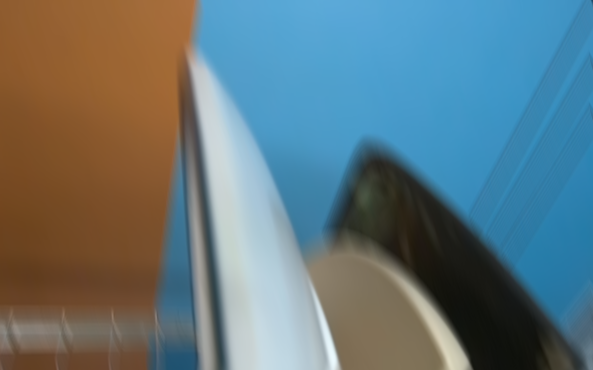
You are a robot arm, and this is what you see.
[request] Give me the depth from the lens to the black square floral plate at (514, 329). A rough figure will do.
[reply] 129 millimetres.
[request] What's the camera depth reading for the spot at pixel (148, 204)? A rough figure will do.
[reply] Close to 411 millimetres.
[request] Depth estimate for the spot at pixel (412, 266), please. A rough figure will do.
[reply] Depth: 179 millimetres.
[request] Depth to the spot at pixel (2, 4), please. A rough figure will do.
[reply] Somewhere near 331 millimetres.
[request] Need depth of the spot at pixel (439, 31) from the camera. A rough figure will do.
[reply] The camera is 379 millimetres from the spot at pixel (439, 31).
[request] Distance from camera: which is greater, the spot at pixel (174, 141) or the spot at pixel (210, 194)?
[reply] Farther: the spot at pixel (174, 141)
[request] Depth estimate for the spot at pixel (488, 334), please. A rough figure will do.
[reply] The spot at pixel (488, 334) sits about 140 millimetres away.
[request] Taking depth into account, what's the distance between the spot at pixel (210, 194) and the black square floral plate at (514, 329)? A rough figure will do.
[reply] It comes to 104 millimetres.
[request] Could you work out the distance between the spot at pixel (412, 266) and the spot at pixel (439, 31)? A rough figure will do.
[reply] ~262 millimetres
